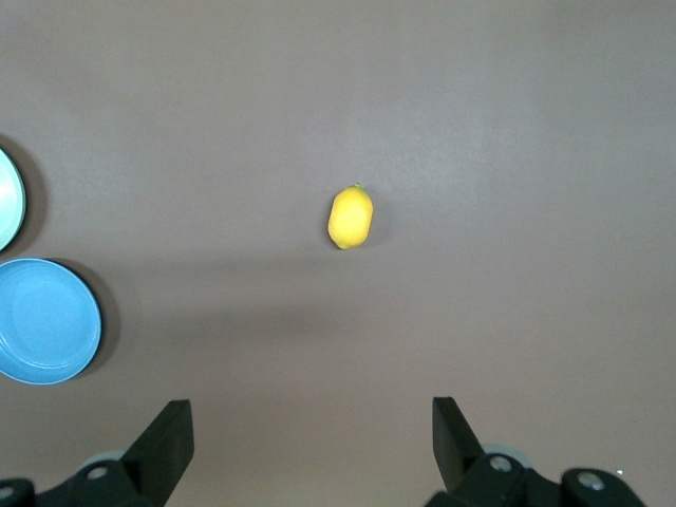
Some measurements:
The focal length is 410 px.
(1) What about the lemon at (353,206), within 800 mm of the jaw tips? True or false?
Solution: True.
